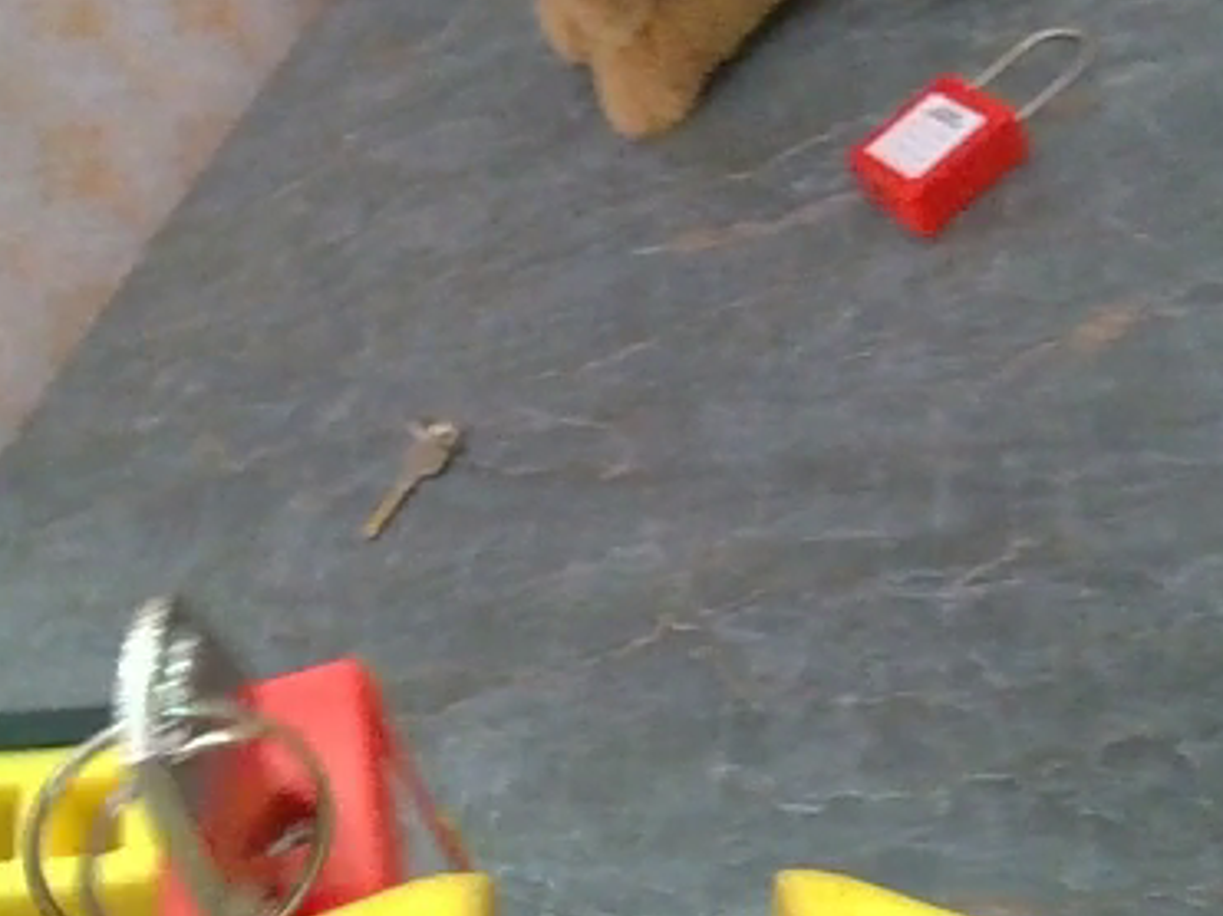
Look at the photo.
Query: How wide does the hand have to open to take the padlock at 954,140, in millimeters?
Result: about 39 millimeters
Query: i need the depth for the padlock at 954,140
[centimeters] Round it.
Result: about 41 centimeters
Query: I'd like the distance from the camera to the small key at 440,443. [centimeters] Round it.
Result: about 48 centimeters
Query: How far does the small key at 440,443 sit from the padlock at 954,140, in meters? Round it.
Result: about 0.21 meters
